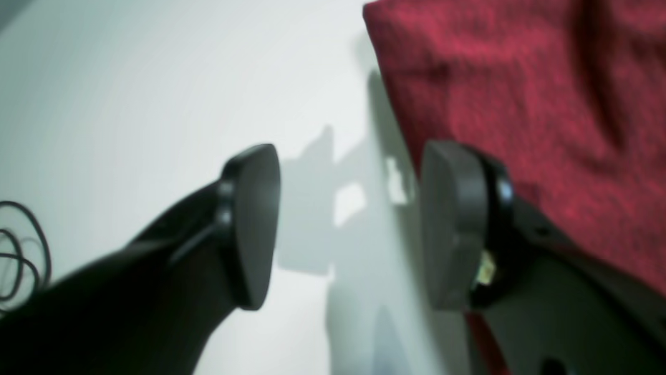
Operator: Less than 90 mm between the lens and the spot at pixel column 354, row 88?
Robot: no
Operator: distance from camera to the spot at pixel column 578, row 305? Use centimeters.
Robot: about 6.2 cm
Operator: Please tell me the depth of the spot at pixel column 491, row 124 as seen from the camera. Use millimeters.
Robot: about 162 mm
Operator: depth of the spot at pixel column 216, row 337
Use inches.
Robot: about 9.7 in
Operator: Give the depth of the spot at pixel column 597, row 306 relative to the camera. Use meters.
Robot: about 0.057 m
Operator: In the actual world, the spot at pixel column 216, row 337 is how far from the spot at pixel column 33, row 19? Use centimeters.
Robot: about 31.7 cm
